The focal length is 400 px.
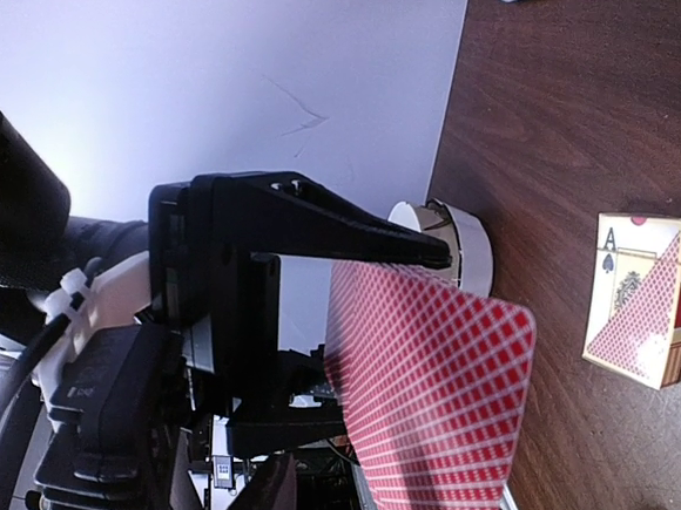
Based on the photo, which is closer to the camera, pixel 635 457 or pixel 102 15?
pixel 635 457

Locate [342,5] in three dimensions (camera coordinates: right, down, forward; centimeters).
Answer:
(0.0, -30.6, 42.3)

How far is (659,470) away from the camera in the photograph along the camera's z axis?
15.6 cm

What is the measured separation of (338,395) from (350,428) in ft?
0.071

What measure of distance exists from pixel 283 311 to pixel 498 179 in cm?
40.3

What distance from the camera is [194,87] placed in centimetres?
46.0

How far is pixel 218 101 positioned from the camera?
47.5cm

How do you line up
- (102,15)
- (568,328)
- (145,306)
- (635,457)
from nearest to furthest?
(145,306) → (635,457) → (568,328) → (102,15)

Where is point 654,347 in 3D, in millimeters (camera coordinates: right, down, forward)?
(166, 49, 161)

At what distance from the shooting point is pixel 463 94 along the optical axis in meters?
0.413

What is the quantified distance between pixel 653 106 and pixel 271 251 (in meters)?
0.231

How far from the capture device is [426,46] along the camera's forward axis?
0.451 meters

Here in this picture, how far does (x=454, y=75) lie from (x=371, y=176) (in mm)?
181

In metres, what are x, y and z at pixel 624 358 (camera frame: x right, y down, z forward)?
(0.161, 0.059, 0.182)

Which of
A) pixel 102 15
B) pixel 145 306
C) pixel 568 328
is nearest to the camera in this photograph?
pixel 145 306

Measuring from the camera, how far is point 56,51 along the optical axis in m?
0.392

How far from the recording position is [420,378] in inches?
3.21

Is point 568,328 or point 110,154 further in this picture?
point 110,154

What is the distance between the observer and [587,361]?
0.763 feet

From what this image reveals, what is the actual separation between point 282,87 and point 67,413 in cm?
48.0

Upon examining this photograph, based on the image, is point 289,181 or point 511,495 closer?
point 289,181

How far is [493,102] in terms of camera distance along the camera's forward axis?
35.5 cm

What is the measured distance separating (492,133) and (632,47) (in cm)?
18.3
